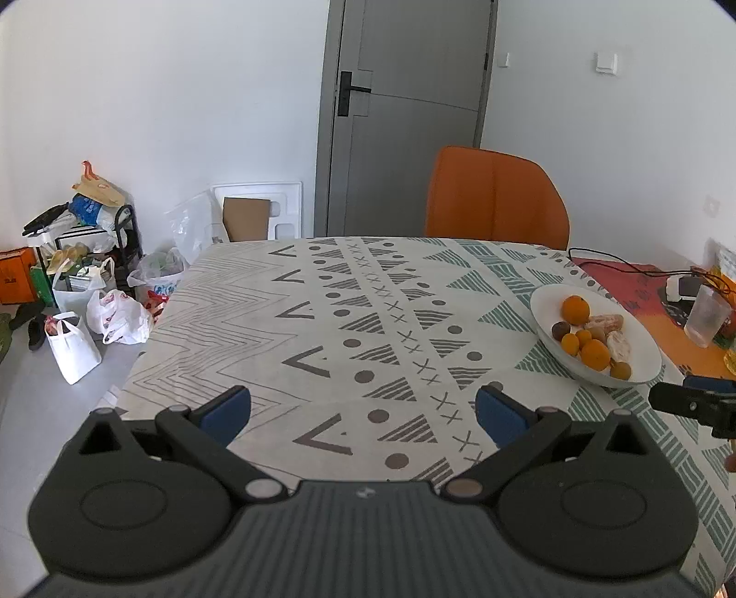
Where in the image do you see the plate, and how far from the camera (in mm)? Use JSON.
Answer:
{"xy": [644, 341], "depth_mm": 356}

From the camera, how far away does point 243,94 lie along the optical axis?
132.6cm

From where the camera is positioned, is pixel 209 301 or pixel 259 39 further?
pixel 259 39

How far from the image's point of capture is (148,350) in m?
0.309

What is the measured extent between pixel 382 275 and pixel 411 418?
24.1 centimetres

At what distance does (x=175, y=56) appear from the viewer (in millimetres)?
1114

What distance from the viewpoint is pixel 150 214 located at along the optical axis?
151.5 cm

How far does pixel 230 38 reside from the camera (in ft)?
3.748

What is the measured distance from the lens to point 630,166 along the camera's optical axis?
31.43 inches

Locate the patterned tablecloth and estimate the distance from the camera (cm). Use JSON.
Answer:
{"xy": [322, 322], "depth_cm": 37.4}

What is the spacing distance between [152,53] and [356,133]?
1.163 m

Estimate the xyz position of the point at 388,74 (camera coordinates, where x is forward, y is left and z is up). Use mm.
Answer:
(1400, -110, 1143)

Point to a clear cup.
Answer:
(706,318)

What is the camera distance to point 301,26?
1.187 meters

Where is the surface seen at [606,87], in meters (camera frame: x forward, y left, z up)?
(0.794, -0.852, 0.779)

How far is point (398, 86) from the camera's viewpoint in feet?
4.731

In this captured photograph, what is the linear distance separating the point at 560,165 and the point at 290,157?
124.4 cm

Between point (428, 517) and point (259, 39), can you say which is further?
point (259, 39)

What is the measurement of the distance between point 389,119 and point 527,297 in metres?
1.412

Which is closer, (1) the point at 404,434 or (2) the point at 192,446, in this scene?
(2) the point at 192,446
